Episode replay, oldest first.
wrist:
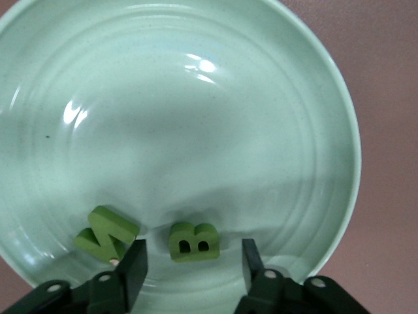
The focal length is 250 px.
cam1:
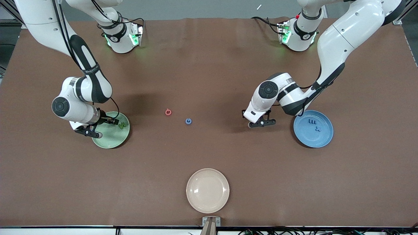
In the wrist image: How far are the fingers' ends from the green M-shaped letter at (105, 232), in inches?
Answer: 2.2 inches
